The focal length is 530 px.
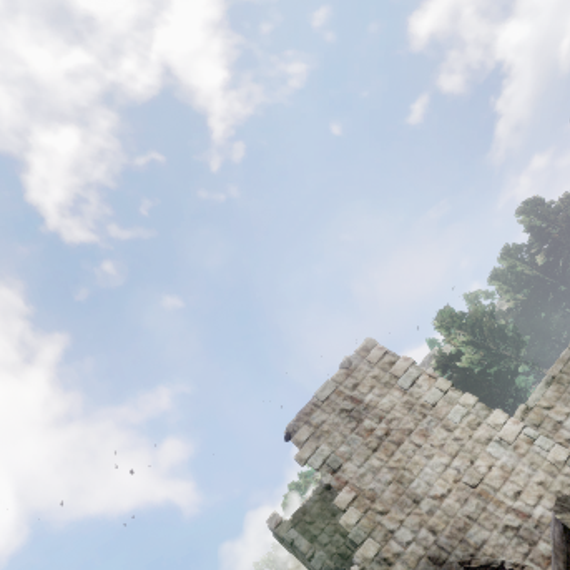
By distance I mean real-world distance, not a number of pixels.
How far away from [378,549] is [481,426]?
436 cm

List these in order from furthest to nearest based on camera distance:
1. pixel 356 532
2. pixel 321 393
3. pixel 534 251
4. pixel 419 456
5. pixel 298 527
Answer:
pixel 534 251
pixel 298 527
pixel 321 393
pixel 419 456
pixel 356 532

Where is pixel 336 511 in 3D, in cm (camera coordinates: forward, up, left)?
(1911, -831, -183)

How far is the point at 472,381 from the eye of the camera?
51.3 m

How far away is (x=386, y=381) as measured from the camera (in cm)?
1605

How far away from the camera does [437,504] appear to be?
1349cm

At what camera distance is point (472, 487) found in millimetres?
13581

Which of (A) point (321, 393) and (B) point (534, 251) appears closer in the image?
(A) point (321, 393)

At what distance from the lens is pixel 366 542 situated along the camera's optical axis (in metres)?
13.1

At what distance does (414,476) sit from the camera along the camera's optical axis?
14.1 meters

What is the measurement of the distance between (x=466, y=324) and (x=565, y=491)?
40.0 m

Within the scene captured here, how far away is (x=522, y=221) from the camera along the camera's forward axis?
2688 inches

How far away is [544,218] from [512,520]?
201 ft

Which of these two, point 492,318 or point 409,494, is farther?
point 492,318

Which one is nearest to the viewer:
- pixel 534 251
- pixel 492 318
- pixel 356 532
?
pixel 356 532

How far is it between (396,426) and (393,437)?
37 cm

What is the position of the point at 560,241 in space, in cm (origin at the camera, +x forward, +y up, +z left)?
(6595, 467, -3185)

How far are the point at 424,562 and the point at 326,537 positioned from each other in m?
6.62

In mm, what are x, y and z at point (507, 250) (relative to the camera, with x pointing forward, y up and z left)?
(69558, 3966, -27343)

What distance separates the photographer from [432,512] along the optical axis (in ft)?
43.9

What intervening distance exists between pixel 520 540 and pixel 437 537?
1838 millimetres

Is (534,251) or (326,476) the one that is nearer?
(326,476)

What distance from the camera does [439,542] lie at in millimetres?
12888
